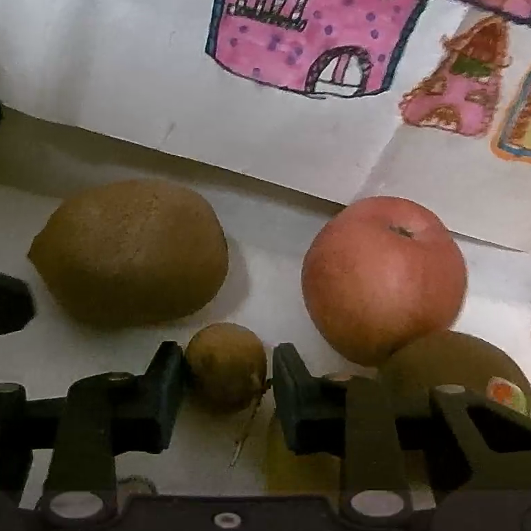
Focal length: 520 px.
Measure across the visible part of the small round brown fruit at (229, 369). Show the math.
Physical size ≈ 2.6 cm
Opposite edges: (218, 324), (239, 410)
Apparent size = √((239 − 218)² + (410 − 324)²) = 89 px
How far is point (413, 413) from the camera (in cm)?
8.8
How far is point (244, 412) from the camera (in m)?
0.171
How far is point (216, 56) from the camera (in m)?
0.180
